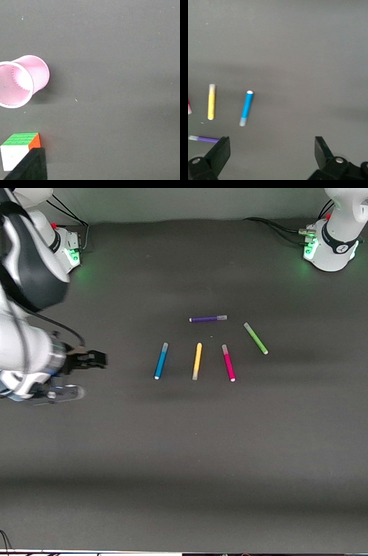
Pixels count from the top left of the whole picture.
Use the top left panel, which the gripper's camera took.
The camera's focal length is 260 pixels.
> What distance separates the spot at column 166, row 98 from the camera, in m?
Approximately 0.562 m.
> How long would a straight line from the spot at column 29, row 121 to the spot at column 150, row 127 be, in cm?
That's roughly 28.0 cm.
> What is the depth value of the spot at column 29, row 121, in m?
Roughly 0.644 m from the viewpoint.
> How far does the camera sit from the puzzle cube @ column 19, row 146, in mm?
It's 601 mm away.
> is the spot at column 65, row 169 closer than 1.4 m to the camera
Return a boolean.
True
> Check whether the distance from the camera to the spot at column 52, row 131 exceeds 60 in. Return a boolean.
False
